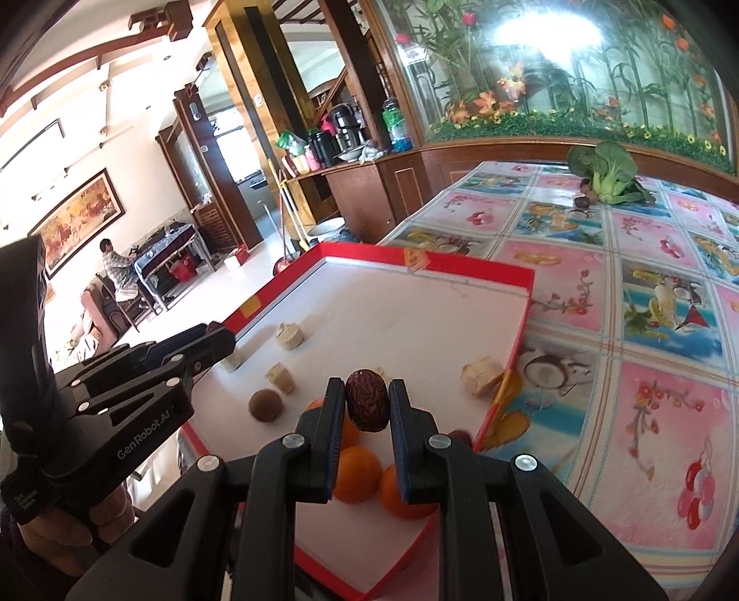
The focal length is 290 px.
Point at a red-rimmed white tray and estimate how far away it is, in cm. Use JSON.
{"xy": [416, 315], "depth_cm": 23.0}
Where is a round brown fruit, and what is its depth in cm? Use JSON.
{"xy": [368, 401], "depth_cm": 10.8}
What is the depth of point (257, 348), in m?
0.25
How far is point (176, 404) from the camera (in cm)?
9.3
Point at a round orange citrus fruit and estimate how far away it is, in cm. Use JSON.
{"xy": [360, 470], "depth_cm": 11.8}
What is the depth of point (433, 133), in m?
1.18
